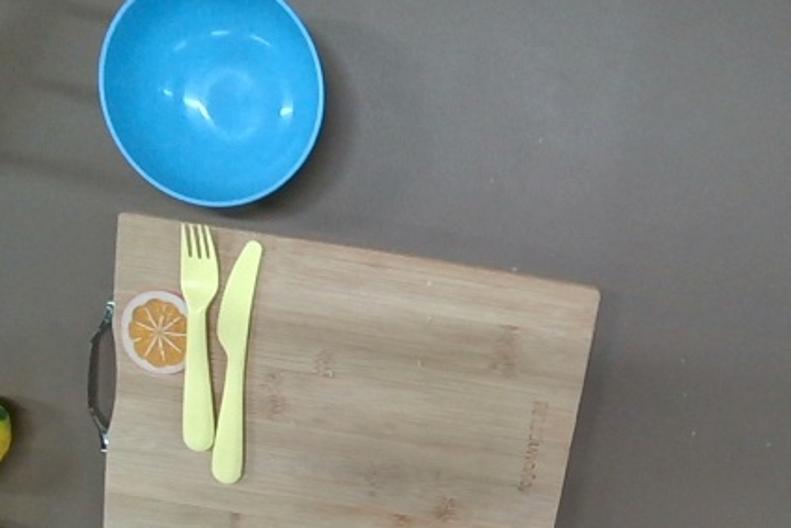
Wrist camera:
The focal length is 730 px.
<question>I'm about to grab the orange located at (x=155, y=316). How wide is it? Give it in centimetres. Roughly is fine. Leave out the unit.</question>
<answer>4</answer>
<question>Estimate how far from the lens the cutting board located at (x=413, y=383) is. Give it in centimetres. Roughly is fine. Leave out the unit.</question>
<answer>50</answer>
